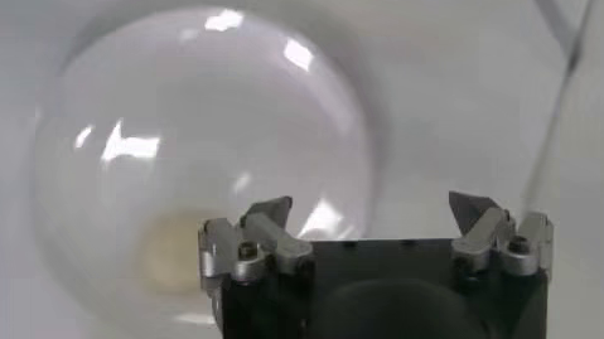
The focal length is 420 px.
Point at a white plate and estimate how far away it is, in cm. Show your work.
Position in the image: (202, 117)
Opposite edges: (46, 257), (333, 69)
Span in pixels = √((333 − 46)² + (257 − 69)²) = 343 px
True span ≈ 31.2 cm
Distance from the camera = focal length × true span / span in pixels = 420 × 31.2 / 343 = 38.2 cm
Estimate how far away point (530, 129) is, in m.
0.491
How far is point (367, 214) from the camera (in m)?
0.428
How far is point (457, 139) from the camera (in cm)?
47.2
